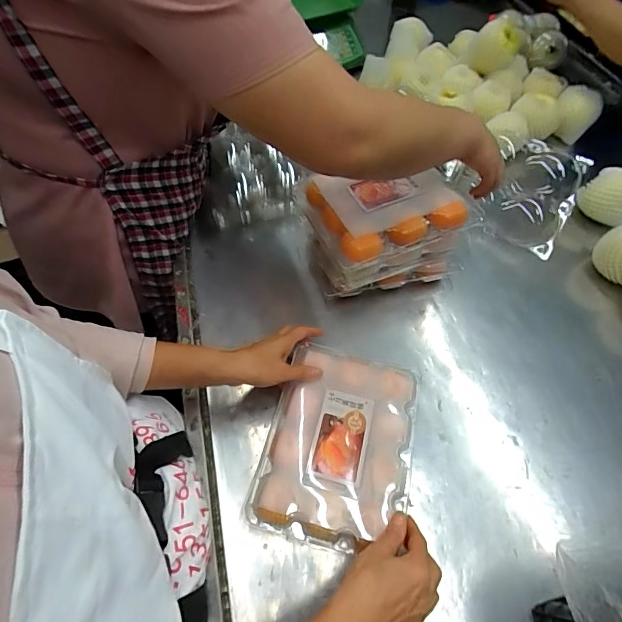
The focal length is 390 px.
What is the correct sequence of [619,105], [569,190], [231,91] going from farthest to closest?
[619,105] → [569,190] → [231,91]

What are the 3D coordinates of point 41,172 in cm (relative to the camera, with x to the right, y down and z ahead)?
(-32.7, -16.9, 47.9)

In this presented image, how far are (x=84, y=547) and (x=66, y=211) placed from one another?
44.5 centimetres

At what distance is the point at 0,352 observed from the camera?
22.2 cm

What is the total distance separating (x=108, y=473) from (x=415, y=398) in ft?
1.188

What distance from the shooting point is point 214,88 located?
0.361 metres

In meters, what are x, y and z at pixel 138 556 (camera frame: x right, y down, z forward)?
(-0.108, 0.153, 0.259)

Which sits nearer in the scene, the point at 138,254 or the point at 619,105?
the point at 138,254

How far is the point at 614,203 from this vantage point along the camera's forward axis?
64.8cm

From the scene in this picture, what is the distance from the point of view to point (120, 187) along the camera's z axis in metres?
0.519

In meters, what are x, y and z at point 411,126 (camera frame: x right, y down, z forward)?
(0.105, -0.193, 0.399)

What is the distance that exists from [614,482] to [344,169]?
49.8 centimetres

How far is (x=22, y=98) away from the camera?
41.8cm

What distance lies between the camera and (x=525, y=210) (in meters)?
0.650

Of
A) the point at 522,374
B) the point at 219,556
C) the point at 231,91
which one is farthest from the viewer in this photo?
the point at 522,374

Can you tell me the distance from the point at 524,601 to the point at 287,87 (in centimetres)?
56.7

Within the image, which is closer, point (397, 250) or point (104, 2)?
point (104, 2)

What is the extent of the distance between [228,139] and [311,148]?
16.74 inches

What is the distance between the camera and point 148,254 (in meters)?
0.600

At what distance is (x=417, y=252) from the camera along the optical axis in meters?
0.557

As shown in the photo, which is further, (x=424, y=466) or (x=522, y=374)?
(x=522, y=374)

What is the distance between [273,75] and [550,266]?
22.14 inches

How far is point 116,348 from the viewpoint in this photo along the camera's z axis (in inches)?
15.95
